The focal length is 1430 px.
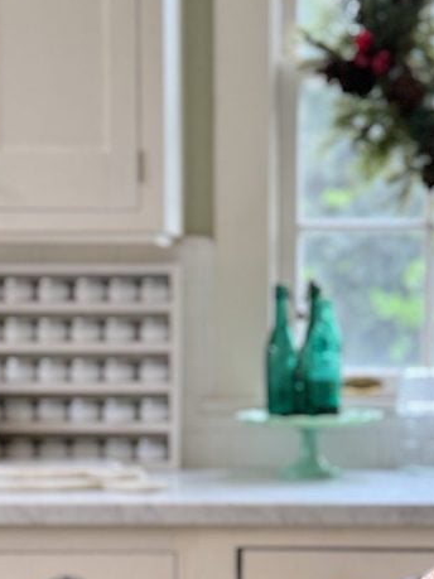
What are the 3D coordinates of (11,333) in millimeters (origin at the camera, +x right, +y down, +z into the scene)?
(-468, 102, 3290)

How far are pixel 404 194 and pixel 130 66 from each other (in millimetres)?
724

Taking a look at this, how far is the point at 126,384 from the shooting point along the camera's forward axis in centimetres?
326

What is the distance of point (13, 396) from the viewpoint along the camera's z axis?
3.32 meters

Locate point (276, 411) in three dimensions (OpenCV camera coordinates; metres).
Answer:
(0.13, 0.26, 3.04)

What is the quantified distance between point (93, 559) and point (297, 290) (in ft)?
3.32

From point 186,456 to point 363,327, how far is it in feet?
1.73

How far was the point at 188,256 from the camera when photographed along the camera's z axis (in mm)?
3352

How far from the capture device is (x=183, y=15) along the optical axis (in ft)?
11.1

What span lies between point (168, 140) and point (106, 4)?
0.97 feet

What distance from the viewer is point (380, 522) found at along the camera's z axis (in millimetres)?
2616

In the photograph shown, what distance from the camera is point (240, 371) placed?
11.0ft

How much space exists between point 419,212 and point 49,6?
3.33 ft

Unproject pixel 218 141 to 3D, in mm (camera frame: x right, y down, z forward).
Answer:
(5, -339, 3353)

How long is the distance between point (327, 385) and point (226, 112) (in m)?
0.72

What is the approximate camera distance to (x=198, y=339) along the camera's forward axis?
3346mm

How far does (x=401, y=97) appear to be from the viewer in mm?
3223

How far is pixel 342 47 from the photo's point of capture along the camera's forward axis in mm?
3310
